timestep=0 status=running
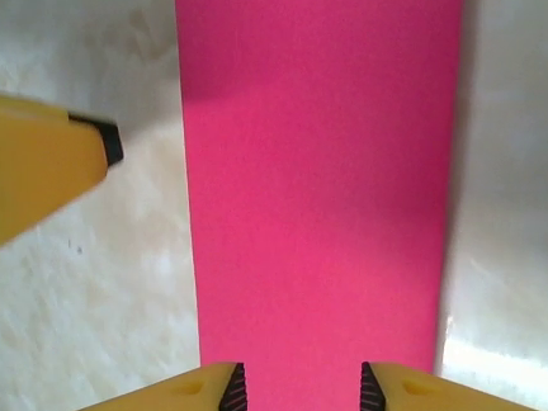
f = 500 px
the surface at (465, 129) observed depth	4.7 in
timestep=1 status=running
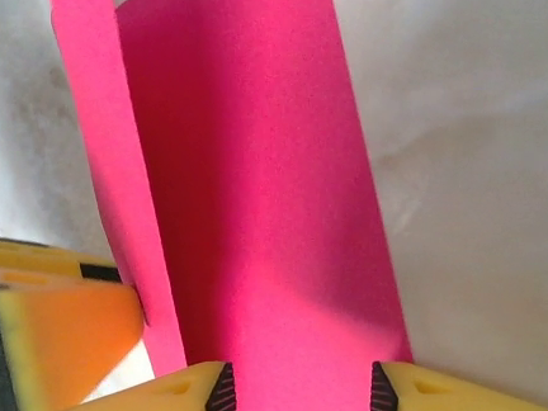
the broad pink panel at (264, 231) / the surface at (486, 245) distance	1.9 in
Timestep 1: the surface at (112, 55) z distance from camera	5.1 in
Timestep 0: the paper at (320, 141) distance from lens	5.8 in
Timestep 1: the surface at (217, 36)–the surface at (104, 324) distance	2.9 in
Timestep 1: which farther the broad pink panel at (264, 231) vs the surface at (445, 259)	the broad pink panel at (264, 231)
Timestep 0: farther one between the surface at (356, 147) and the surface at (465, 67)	the surface at (356, 147)
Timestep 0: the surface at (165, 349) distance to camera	8.7 in
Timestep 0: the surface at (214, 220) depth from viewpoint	7.3 in
